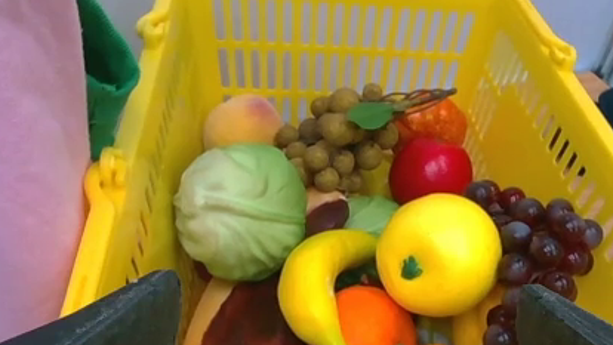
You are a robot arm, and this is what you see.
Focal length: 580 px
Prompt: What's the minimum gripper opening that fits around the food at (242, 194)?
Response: Close to 0.088 metres.

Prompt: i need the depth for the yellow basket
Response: It's about 0.547 metres away.

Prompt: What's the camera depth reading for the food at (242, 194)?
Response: I'd estimate 0.376 metres.

